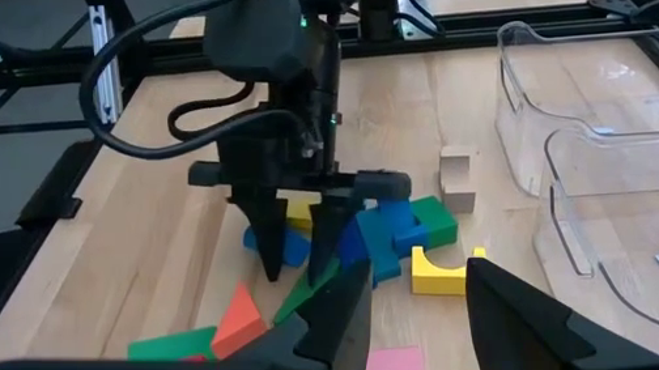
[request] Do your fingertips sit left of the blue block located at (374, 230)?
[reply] Nope
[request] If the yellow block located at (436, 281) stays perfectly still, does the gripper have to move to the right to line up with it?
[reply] Yep
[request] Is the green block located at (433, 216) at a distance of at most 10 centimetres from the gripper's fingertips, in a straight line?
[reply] Nope
